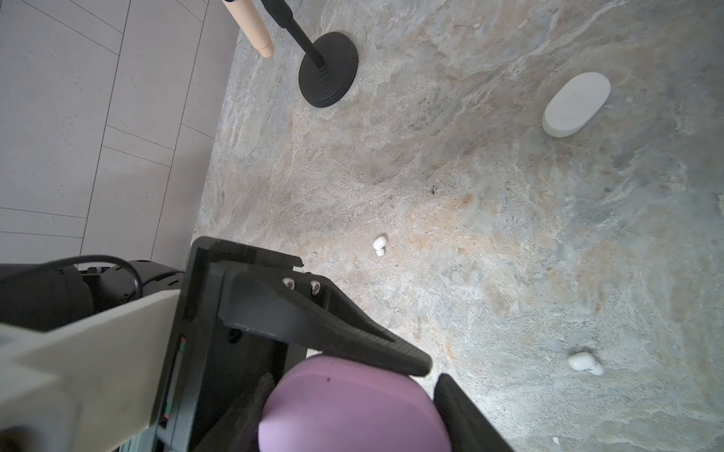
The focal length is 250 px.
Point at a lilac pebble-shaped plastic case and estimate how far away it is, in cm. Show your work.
Position in the image: (352, 418)
Endpoints: (264, 403), (434, 403)
Apparent size = 434 - 264 = 170 px
Actual size ≈ 5.4 cm
Distance = focal length * actual size / apparent size = 250 * 5.4 / 170 = 7.9 cm
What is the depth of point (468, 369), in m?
0.317
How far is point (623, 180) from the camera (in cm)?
26.2
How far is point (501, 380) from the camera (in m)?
0.300
